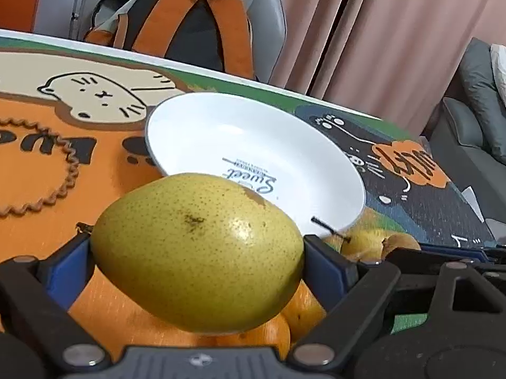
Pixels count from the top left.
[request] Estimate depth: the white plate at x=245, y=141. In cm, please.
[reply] That's 40.9 centimetres.
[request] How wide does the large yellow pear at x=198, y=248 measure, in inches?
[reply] Something like 2.7 inches.
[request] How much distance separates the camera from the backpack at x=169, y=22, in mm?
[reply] Estimated at 785 millimetres.
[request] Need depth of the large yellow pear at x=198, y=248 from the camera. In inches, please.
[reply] About 4.6 inches from the camera.
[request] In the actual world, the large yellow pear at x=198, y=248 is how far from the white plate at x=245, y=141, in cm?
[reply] Roughly 29.8 centimetres.
